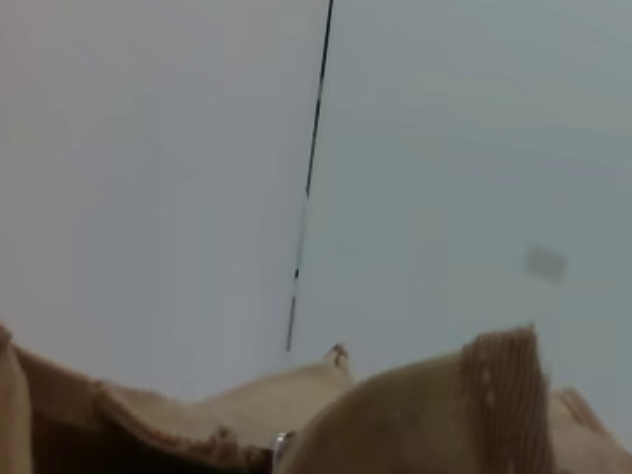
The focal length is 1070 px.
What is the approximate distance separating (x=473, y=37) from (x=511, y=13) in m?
0.03

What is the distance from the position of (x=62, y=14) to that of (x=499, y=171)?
33.3 cm

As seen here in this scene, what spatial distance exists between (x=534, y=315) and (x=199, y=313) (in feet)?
0.75

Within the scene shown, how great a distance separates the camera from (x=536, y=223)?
740 mm

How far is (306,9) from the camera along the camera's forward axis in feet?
2.63

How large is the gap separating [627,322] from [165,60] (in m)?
0.34

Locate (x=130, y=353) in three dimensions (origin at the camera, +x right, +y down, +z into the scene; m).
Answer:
(-0.110, 0.069, 0.642)

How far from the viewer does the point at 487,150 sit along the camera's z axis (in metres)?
0.76

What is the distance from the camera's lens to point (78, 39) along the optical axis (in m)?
0.58

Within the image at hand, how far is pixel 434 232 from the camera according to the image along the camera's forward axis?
2.537ft

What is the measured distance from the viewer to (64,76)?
0.57 metres

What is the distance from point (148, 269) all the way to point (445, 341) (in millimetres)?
229

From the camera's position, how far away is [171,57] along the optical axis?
0.65 metres

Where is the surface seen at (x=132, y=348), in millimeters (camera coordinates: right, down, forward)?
(-109, 66, 644)

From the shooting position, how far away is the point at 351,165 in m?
0.81

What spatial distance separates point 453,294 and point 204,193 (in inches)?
7.66

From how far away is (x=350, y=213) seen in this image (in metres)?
0.80

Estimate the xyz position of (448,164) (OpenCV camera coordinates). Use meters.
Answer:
(0.096, -0.053, 0.773)
